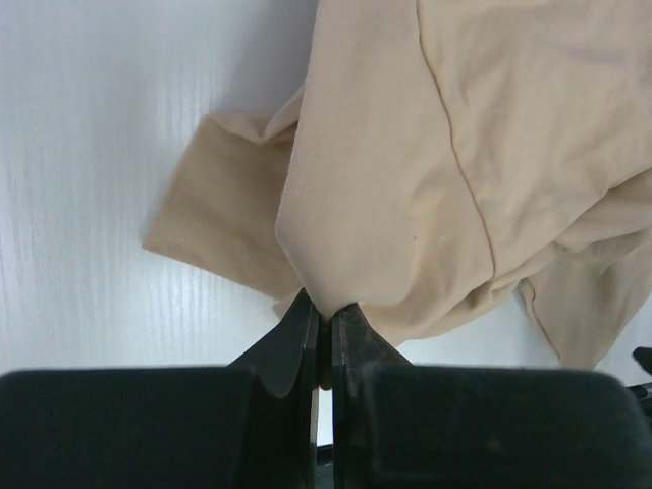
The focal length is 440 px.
**Question:** Along the viewing direction, how far away is the spot at (127, 195)?
(A) 3.9 inches
(B) 8.1 inches
(C) 1.8 inches
(D) 17.1 inches
**Answer:** B

**Question:** i need the depth for the spot at (618, 173)
(A) 6.0 inches
(B) 11.1 inches
**Answer:** B

**Question:** depth check: the spot at (453, 44) beyond the spot at (73, 19)?
(A) No
(B) Yes
**Answer:** B

**Question:** Estimate how far from the lens the spot at (294, 65) is.
(A) 8.7 inches
(B) 2.6 inches
(C) 1.4 inches
(D) 4.8 inches
**Answer:** A

**Question:** From the spot at (73, 19), how far is the spot at (250, 66)?
(A) 2.1 inches
(B) 4.2 inches
(C) 3.0 inches
**Answer:** C

**Question:** 10 inches: is the spot at (250, 66) farther than that from the camera?
(A) Yes
(B) No
**Answer:** B

